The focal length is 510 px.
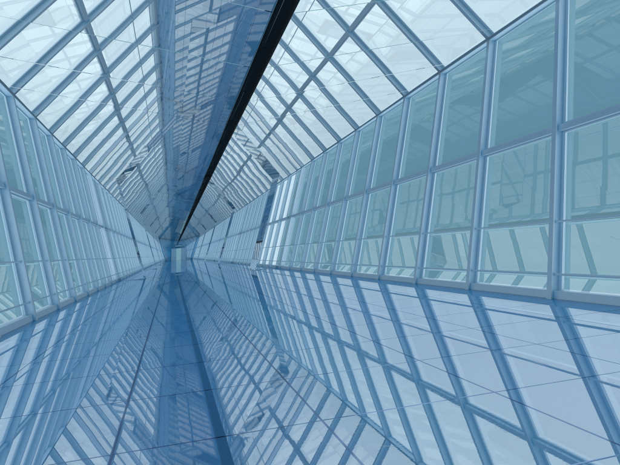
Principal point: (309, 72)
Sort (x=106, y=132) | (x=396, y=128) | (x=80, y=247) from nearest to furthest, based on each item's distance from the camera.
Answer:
(x=106, y=132) < (x=80, y=247) < (x=396, y=128)

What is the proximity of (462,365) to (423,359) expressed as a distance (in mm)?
335

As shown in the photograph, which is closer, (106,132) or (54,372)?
(54,372)

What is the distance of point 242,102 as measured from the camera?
10.4 m

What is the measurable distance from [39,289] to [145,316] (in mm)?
14163

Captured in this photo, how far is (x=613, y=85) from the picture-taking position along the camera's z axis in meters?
48.8

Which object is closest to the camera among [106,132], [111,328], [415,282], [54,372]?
[54,372]

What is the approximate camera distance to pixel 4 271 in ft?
63.2

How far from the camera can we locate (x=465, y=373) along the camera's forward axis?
3.32 metres

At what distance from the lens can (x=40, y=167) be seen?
42.0 ft

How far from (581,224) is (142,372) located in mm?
46262

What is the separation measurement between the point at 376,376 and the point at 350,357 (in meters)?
0.67

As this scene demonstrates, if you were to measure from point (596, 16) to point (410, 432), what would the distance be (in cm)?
5675

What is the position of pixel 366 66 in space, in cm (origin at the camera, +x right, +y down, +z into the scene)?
(106, -11, 968)

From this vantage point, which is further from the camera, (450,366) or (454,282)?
(454,282)

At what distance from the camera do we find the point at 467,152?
39508mm

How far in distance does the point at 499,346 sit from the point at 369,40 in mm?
4947

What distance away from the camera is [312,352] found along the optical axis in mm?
4336

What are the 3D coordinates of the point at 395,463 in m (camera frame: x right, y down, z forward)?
(0.34, 1.57, 2.06)

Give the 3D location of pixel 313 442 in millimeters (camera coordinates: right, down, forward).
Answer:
(18, 1689, 2344)

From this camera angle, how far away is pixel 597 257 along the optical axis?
4196 centimetres

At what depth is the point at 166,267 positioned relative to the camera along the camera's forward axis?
4235 centimetres
